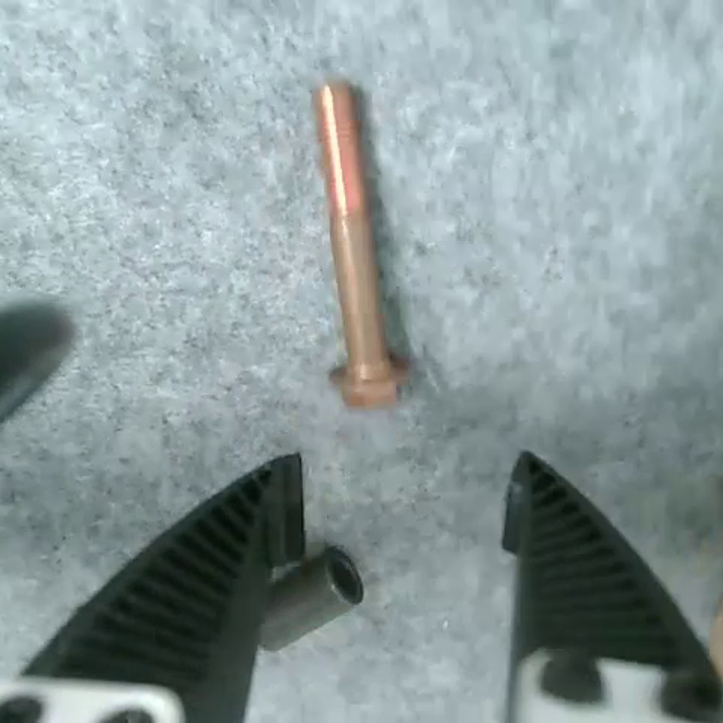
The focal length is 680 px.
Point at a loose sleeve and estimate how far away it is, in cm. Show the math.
Position in the image: (314, 592)
Edges: (284, 572), (323, 626)
Apparent size = √((323 − 284)² + (626 − 572)²) = 67 px
Real size ≈ 1.9 cm
Distance from the camera = focal length × real size / apparent size = 680 × 1.9 / 67 = 19.3 cm
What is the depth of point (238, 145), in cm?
15.6
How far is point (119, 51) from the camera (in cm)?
14.8
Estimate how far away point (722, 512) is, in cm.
19.6
